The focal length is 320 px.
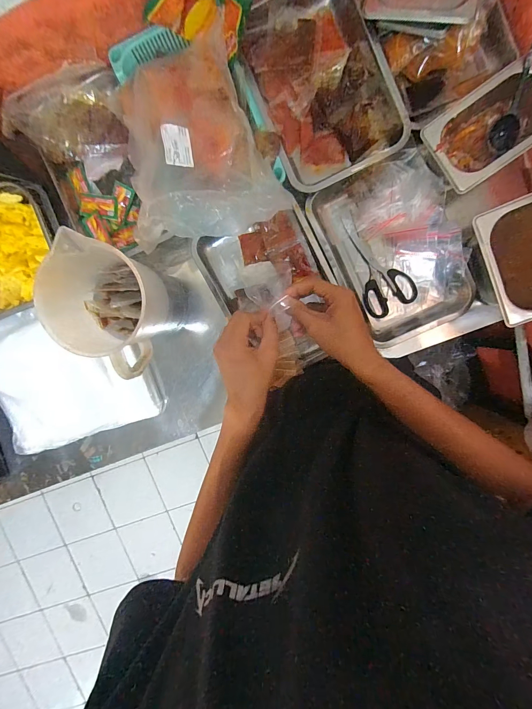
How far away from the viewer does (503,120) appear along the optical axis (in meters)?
0.469

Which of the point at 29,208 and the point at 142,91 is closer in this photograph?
the point at 142,91

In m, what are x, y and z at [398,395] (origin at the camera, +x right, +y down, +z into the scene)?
(0.156, 0.049, 0.372)

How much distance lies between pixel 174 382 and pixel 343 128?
21.50 inches

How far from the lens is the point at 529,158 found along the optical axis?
553mm

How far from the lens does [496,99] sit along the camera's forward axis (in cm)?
48.0

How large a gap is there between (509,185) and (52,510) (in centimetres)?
200.3

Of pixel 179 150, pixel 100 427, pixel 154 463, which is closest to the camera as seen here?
pixel 179 150

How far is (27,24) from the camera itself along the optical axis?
0.428 m

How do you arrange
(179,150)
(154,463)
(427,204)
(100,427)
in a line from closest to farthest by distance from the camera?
(179,150) < (427,204) < (100,427) < (154,463)

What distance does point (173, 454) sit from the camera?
1.567 m

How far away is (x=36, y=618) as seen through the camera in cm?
161.9

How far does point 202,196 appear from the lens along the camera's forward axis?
450 mm

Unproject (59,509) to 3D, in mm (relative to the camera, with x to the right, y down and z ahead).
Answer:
(-980, 738, 1498)

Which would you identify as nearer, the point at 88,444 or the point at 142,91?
the point at 142,91

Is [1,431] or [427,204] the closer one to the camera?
[427,204]

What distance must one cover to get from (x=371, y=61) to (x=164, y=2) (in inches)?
12.19

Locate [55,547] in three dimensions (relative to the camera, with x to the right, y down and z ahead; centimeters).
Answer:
(-101.7, 93.4, 152.6)

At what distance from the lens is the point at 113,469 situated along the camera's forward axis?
150.6cm

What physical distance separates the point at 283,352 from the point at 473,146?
440 mm

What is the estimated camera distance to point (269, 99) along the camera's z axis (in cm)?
52.8

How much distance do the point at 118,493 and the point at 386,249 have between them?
158.5 centimetres

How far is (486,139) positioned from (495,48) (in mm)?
144
